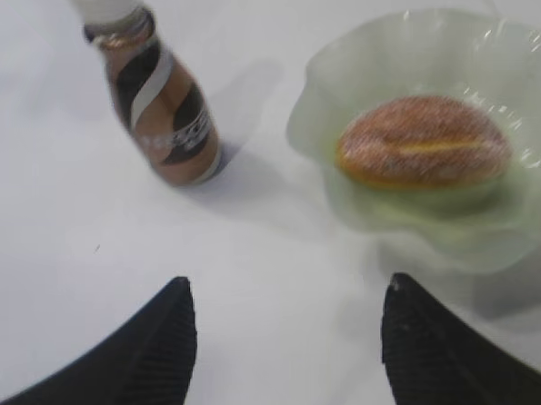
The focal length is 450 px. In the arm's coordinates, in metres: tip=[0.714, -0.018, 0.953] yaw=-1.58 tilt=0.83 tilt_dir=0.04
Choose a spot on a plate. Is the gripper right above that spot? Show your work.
Plate: at (504, 66)
Going straight down, the gripper lands at: (296, 343)
Gap right in the picture ~ 0.163 m
Gap up in the picture ~ 0.198 m
Picture right, in the arm's axes = (cos(yaw), sin(yaw)) = (cos(-1.58), sin(-1.58)) = (-0.009, -1.000)
Picture up, in the arm's axes = (-sin(yaw), cos(yaw)) = (1.000, -0.009)
Move = gap right * picture right + gap up * picture up = 0.163 * (-0.009, -1.000) + 0.198 * (1.000, -0.009) = (0.197, -0.165) m
New position = tip + move = (0.714, -0.018) + (0.197, -0.165) = (0.911, -0.183) m
Length of the move = sqrt(0.197**2 + (-0.165)**2) = 0.257 m
Lined up (within 0.02 m)? 0.257 >= 0.02, so no
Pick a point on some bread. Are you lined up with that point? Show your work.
Bread: at (415, 143)
Going straight down, the gripper lands at: (296, 343)
Gap right in the picture ~ 0.078 m
Gap up in the picture ~ 0.115 m
Picture right, in the arm's axes = (cos(yaw), sin(yaw)) = (cos(-1.58), sin(-1.58)) = (-0.009, -1.000)
Picture up, in the arm's axes = (-sin(yaw), cos(yaw)) = (1.000, -0.009)
Move = gap right * picture right + gap up * picture up = 0.078 * (-0.009, -1.000) + 0.115 * (1.000, -0.009) = (0.114, -0.079) m
New position = tip + move = (0.714, -0.018) + (0.114, -0.079) = (0.828, -0.097) m
Length of the move = sqrt(0.114**2 + (-0.079)**2) = 0.139 m
Lined up (within 0.02 m)? 0.139 >= 0.02, so no
